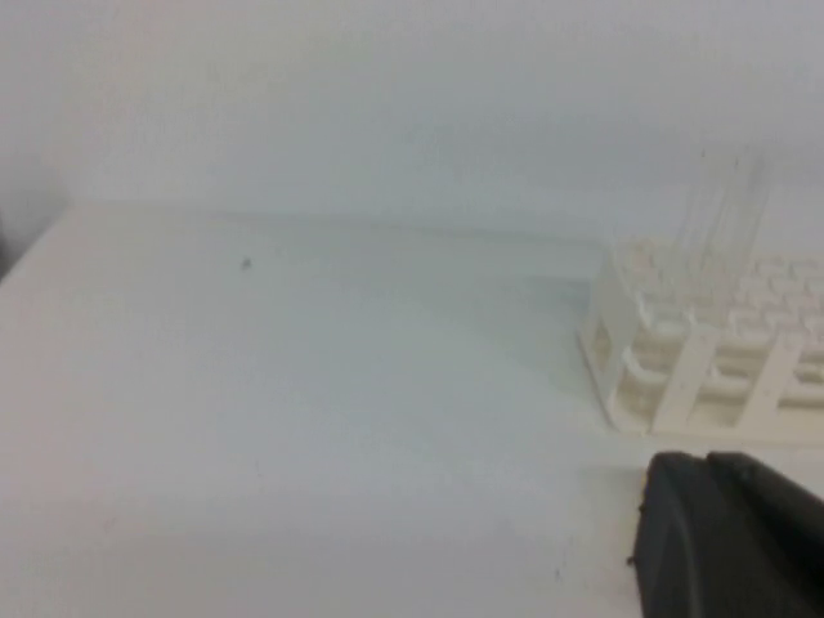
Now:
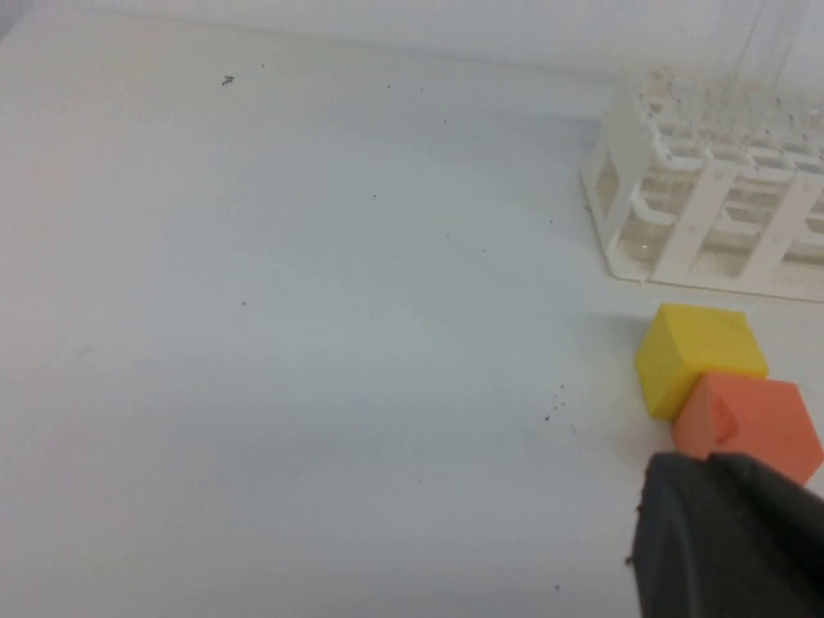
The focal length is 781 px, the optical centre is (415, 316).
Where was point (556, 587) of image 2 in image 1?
out of view
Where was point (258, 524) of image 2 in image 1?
out of view
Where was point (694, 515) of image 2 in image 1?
on the gripper
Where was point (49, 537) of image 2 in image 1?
out of view
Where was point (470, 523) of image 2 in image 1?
out of view
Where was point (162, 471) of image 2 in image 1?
out of view
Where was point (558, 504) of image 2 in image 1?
out of view
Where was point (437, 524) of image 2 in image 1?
out of view
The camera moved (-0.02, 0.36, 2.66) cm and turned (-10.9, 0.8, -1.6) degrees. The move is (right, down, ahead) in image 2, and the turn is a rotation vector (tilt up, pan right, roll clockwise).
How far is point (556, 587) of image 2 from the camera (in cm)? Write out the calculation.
Same point in image 1: out of view, so can't triangulate
Depth ≈ 24.3 cm
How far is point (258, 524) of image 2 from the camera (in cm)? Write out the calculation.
Same point in image 1: out of view, so can't triangulate
Depth ≈ 25.2 cm
